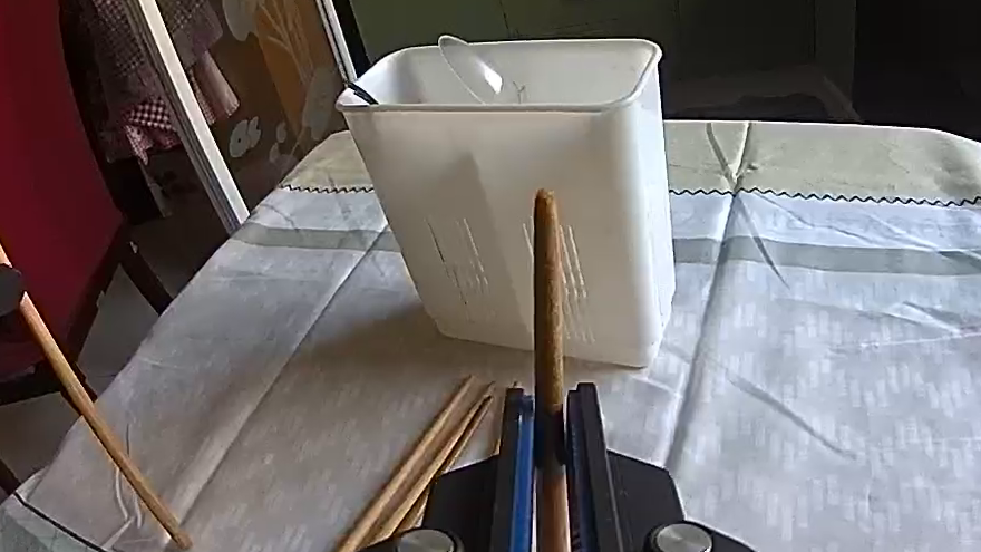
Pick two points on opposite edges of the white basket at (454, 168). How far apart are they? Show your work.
Physical size ≈ 15.9 cm
Edges: (497, 43), (515, 347)
Apparent size = √((515 − 497)² + (347 − 43)²) = 305 px
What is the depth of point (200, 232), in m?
1.932
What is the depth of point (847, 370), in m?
0.317
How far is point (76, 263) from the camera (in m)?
1.060
